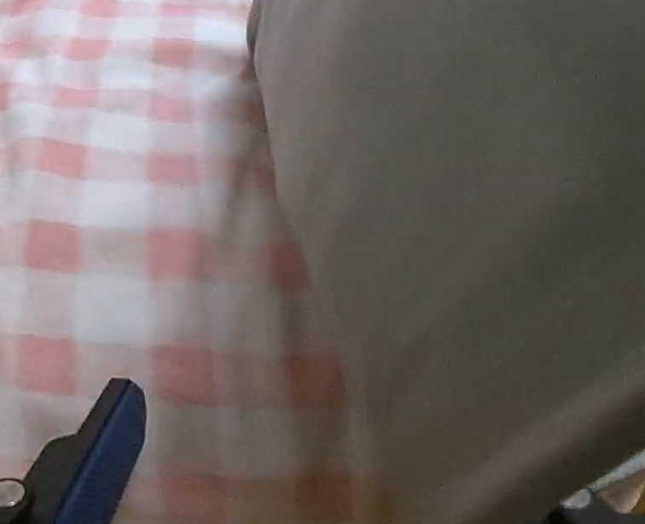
Farther one, the spot at pixel column 130, row 312 or the spot at pixel column 169, row 131?
spot at pixel column 169, row 131
If you stretched a string from the spot at pixel column 258, row 335 straight to the spot at pixel column 180, row 375, how long would it be, in inches? Leave out the unit.
1.0
Depth reading at the spot at pixel column 180, row 375, in inches? Leave out the unit.
5.3
What's the distance to the spot at pixel column 258, row 335 from the camera position, in inches? Leave out the unit.
5.7
What distance separates the spot at pixel column 492, row 501 from the spot at pixel column 130, row 312, in inches? Leave out the unit.
4.2
Estimate depth: the spot at pixel column 492, row 501. Answer in inches. Leave out the unit.
2.9
Determine whether the spot at pixel column 77, row 441 or the spot at pixel column 311, row 352 is closer to the camera.
spot at pixel column 77, row 441
